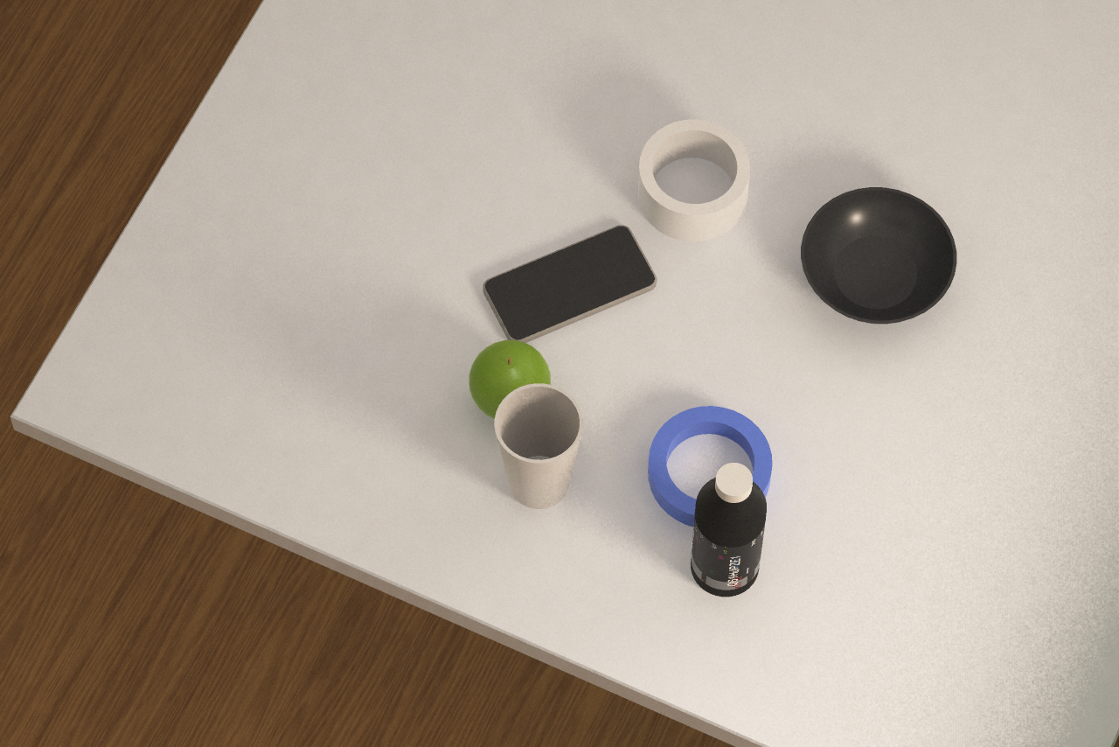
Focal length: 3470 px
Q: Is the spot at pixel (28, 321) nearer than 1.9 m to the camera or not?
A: No.
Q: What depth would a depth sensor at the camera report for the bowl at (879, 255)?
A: 3.09 m.
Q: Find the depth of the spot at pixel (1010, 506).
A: 2.99 m.
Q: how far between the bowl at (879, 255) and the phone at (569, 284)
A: 0.28 m.
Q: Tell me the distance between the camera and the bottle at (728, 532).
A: 2.84 m.
